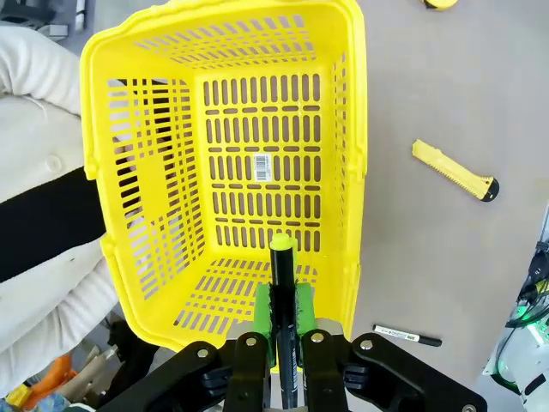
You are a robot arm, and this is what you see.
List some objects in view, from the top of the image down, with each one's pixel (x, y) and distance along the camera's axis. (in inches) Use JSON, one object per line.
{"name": "yellow plastic basket", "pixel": [212, 130], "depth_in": 16.7}
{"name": "yellow utility knife", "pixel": [485, 189], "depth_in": 13.9}

